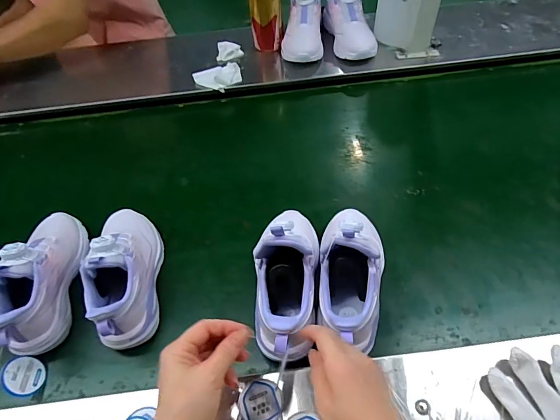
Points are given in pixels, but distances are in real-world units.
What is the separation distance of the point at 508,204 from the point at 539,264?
0.354 feet

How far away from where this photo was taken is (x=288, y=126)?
733 mm

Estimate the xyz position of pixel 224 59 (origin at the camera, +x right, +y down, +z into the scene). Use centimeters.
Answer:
(-11.9, -32.5, 82.6)

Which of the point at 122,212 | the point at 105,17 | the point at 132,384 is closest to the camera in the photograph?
the point at 132,384

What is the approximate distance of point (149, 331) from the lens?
0.492 meters

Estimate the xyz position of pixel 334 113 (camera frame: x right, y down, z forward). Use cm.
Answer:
(10.7, -19.0, 75.1)

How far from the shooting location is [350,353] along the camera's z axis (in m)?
0.333

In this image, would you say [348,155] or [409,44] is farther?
[409,44]

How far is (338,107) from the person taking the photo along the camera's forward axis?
2.504 feet

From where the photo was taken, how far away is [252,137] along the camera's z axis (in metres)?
0.716

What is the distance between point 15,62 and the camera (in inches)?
32.51

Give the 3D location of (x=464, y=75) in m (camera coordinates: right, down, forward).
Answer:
(0.385, -0.281, 0.790)

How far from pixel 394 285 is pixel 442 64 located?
526 millimetres

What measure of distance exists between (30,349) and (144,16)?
0.767 m

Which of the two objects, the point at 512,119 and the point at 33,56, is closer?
the point at 512,119

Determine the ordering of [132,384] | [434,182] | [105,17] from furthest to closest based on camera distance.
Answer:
[105,17], [434,182], [132,384]

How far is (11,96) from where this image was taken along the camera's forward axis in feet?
2.711

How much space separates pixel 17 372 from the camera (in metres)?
0.453

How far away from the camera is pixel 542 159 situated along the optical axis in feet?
2.069

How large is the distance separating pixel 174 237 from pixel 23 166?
1.153ft

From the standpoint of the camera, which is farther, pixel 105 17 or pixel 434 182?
pixel 105 17

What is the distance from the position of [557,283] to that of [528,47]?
55.2 cm

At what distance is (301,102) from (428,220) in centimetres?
36.3
